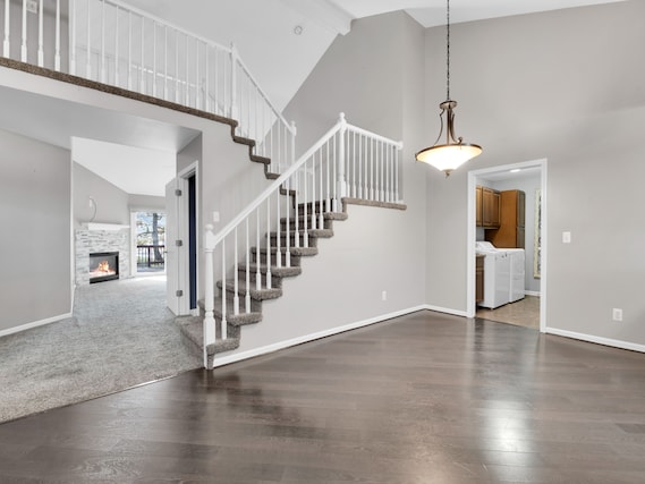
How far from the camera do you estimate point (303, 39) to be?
16.7 feet

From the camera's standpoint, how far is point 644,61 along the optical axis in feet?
9.70

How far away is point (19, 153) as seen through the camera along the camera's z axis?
12.3ft

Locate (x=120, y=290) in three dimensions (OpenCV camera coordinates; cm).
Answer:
(-425, 103, 664)

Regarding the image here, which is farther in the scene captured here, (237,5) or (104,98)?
(237,5)

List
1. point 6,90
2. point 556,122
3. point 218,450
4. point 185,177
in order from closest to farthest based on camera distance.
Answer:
point 218,450 → point 6,90 → point 556,122 → point 185,177

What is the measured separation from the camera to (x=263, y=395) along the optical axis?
2180 mm

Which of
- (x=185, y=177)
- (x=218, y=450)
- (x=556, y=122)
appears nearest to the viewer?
(x=218, y=450)

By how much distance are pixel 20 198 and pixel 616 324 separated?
6.74m

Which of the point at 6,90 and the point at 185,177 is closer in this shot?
the point at 6,90

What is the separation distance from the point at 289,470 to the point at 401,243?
3246mm

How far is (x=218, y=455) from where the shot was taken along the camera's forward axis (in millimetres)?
1581

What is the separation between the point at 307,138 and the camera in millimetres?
5460

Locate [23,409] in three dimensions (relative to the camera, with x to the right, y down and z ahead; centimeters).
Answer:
(-189, 106, 200)

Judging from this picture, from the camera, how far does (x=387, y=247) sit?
161 inches

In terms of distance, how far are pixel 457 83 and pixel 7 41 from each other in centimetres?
468

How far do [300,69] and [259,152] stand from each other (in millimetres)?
1956

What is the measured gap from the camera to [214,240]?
8.66 feet

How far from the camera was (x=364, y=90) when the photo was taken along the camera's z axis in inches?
186

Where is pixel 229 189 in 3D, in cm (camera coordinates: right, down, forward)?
(-107, -60, 361)

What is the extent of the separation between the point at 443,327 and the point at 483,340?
522 mm

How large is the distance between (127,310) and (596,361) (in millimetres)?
5822

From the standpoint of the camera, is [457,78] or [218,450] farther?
[457,78]
